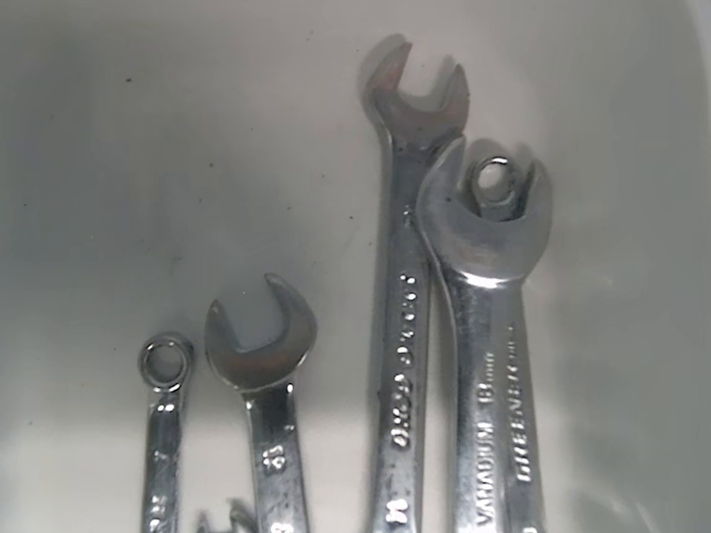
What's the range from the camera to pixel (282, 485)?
16.4cm.
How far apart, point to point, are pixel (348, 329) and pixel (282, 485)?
3.9cm.
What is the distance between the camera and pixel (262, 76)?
16.2cm.
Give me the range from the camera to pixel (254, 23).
16.1cm.
